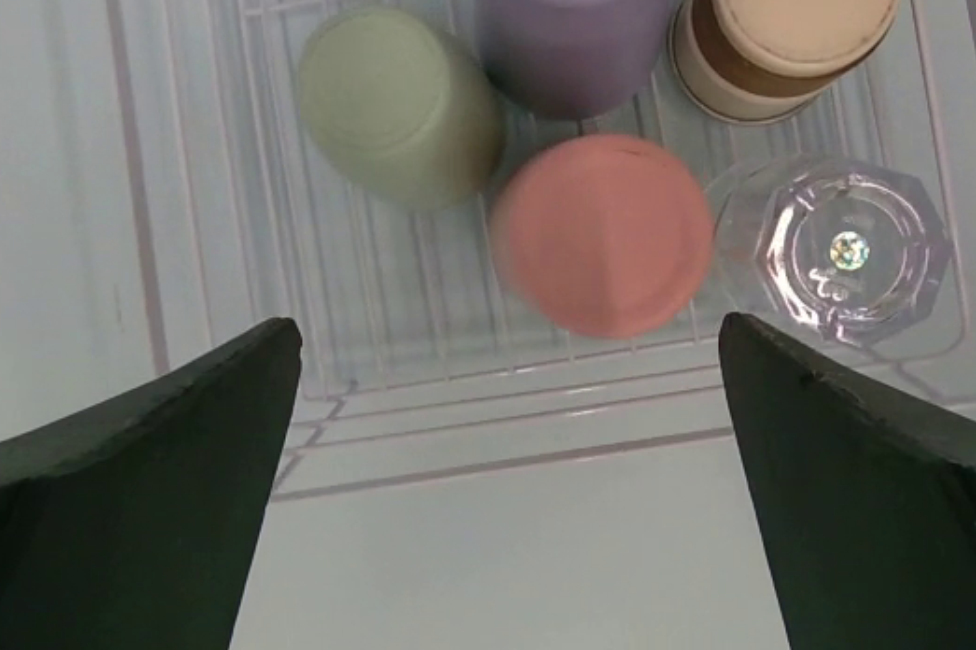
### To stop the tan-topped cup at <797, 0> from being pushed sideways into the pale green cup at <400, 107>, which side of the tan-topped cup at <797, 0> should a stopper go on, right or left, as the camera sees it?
left

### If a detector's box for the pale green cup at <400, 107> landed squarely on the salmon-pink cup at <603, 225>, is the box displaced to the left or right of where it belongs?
right

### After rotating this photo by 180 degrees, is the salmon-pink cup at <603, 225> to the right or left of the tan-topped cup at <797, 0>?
right

